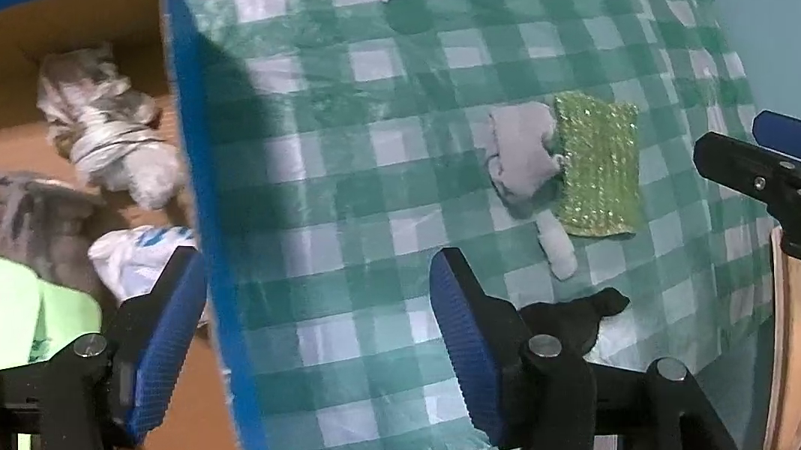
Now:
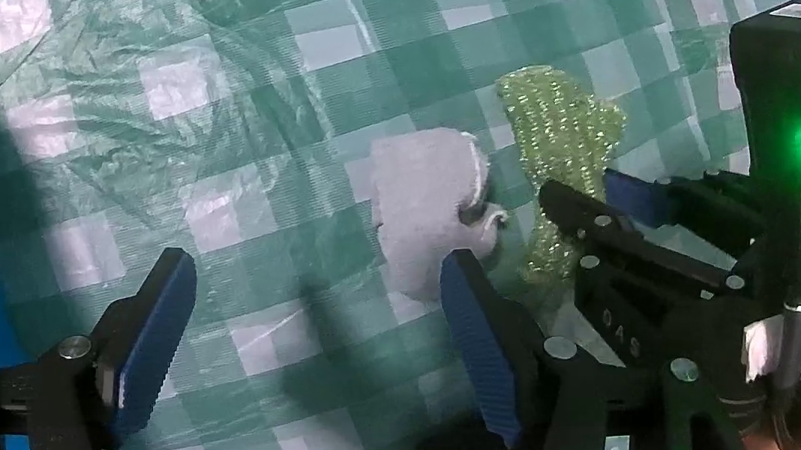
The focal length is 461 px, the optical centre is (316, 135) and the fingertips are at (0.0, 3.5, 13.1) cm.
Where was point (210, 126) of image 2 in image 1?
[392, 90]
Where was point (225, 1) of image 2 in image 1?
[403, 20]
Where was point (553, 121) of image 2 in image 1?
[587, 126]
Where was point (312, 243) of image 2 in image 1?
[447, 168]
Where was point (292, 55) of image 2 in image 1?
[441, 58]
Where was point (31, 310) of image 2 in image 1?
[248, 194]
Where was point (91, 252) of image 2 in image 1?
[302, 157]
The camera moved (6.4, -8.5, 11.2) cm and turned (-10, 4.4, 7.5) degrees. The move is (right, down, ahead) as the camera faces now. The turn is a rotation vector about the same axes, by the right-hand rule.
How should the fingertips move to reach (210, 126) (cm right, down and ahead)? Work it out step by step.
Match in image 1: (392, 90)
Lens distortion: small
Without the rotation = (392, 90) rotated by (10, -4.4, -7.5) degrees = (346, 0)
Disparity in x = 346 − 210 = 136 px
Pixels from centre = 346 − 316 = 30 px
Depth = (focal length × move right − pixels from centre × move ahead) / disparity = (461 × 6.4 − 30 × 11.2) / 136 = (2950.4 − 336) / 136 = 2614.4 / 136 = 19.2 cm
Right of the camera = (x − centre x) × depth / focal length = (210 − 316) × 19.2 / 461 = -4.4 cm
Down from the camera = (y − centre y) × depth / focal length = (126 − 135) × 19.2 / 461 = -0.4 cm
From the fingertips = (right, down, depth) − fingertips = (-4.4, -0.4, 19.2) − (0.0, 3.5, 13.1) = (-4.4, -3.9, 6.1) cm
Between the fingers? no
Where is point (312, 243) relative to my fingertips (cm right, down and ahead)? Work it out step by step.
Match in image 1: (447, 168)
Lens distortion: small
Without the rotation = (447, 168) rotated by (10, -4.4, -7.5) degrees = (408, 73)
Disparity in y = 73 − 243 = -170 px
Pixels from centre = 73 − 135 = -62 px
Depth = (focal length × move down − pixels from centre × move ahead) / disparity = (461 × (-8.5) − (-62) × 11.2) / (-170) = (-3918.5 − (-694.4)) / (-170) = -3224.1 / (-170) = 19.0 cm
Right of the camera = (x − centre x) × depth / focal length = (312 − 316) × 19.0 / 461 = -0.2 cm
Down from the camera = (y − centre y) × depth / focal length = (243 − 135) × 19.0 / 461 = 4.5 cm
From the fingertips = (right, down, depth) − fingertips = (-0.2, 4.5, 19.0) − (0.0, 3.5, 13.1) = (-0.2, 1.0, 5.9) cm
Between the fingers? no
